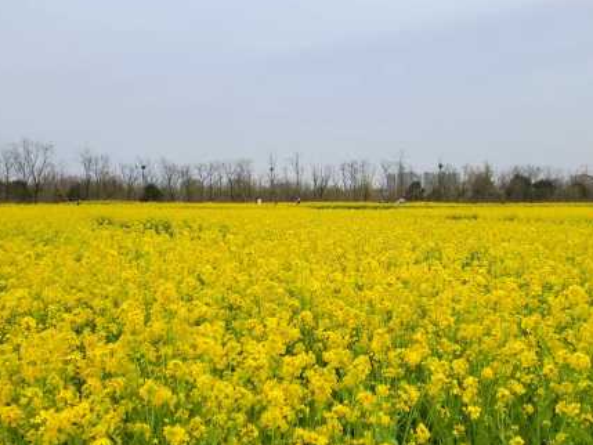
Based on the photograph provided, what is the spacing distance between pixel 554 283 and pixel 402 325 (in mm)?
2963

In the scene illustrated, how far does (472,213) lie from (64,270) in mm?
21461

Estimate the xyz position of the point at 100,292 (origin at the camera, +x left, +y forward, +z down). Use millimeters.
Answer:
(2064, 6681, 738)

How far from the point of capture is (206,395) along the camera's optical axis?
3.52 m

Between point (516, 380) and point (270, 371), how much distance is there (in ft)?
5.47

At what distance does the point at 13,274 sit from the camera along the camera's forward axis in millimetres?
8228

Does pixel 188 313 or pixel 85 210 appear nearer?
pixel 188 313

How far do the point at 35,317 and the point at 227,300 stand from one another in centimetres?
188

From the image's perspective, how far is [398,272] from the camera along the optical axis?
7.99 metres

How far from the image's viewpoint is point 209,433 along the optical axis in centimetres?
322

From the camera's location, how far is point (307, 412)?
3.46 metres

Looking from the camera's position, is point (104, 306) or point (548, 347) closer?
point (548, 347)

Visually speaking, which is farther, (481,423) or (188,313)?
(188,313)

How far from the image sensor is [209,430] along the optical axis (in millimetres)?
3229

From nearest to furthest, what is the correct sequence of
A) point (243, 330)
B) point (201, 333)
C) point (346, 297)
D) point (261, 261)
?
point (201, 333)
point (243, 330)
point (346, 297)
point (261, 261)

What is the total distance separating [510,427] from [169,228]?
59.7 ft

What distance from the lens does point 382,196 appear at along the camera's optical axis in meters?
76.0

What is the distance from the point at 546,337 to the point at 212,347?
2.68 metres

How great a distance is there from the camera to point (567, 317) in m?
5.67

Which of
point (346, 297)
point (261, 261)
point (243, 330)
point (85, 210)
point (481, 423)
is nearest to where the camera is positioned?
point (481, 423)

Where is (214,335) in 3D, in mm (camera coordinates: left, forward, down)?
(588, 4541, 817)

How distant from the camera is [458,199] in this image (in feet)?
201

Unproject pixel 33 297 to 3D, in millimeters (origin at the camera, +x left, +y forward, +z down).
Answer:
(2854, 6942, 823)
